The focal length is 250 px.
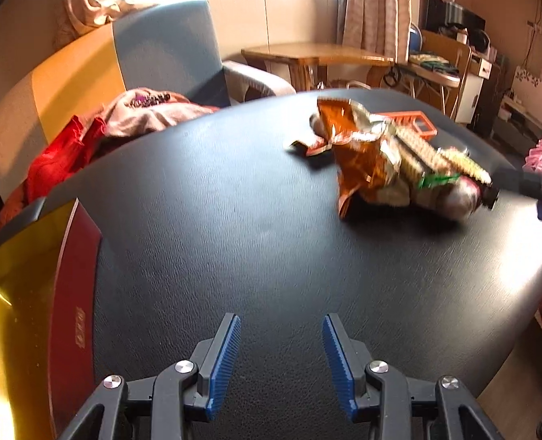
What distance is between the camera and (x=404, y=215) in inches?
8.94

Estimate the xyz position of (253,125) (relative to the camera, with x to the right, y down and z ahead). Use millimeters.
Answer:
(-28, -154, 383)

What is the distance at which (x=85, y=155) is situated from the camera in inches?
19.40

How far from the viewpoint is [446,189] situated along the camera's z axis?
0.649 feet

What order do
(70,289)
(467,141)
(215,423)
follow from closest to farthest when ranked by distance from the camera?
(215,423), (70,289), (467,141)

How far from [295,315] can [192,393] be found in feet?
0.369

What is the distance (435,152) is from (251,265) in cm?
22.4

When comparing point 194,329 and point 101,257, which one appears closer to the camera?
point 194,329

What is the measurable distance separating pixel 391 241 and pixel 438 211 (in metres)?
0.067

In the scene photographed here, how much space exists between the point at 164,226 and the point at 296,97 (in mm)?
382

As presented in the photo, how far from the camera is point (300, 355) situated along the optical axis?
14.5cm

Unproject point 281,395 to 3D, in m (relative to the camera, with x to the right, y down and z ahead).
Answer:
(0.006, 0.109, 0.127)

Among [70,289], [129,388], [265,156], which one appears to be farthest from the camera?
[265,156]

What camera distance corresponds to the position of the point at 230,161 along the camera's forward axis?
312 mm

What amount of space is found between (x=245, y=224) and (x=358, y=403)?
0.188m

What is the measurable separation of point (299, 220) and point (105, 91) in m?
0.910

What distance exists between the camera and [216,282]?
191 mm

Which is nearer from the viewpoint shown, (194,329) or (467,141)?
(194,329)

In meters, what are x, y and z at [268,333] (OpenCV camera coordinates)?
(-0.002, 0.078, 0.158)

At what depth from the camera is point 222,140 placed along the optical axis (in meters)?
0.354

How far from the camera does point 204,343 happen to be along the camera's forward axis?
0.089m

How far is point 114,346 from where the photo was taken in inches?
6.02

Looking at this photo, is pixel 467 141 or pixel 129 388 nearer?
pixel 129 388
